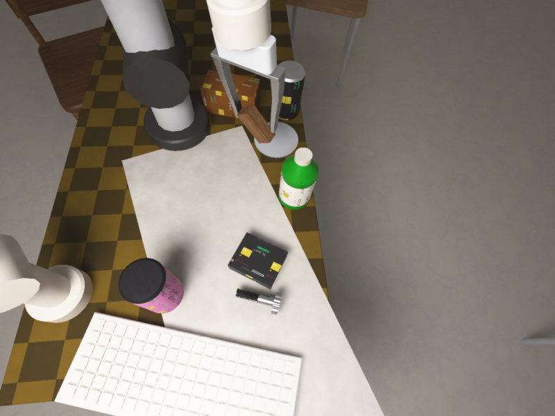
Can you tell how far the can at pixel <292, 89> is from the camera? (Unit: centimeters) Round it. Leave out the unit.
Answer: 64
Report the depth value at the surface at <66, 308>. (Unit: centimeters) Round it. Leave out the unit.
Answer: 48
How far does the bolt at pixel <261, 299> lie from the point of view of this shot? (Unit: centimeters) Round it. Leave out the unit.
Answer: 51
how much farther is the surface at <394, 148> compared to the block at pixel <256, 124>
(Unit: centimeters) Round it. Leave out the unit.
Answer: 116
Which one's further back, the surface at <202, 375> or the surface at <2, 196>?
Answer: surface at <2, 196>
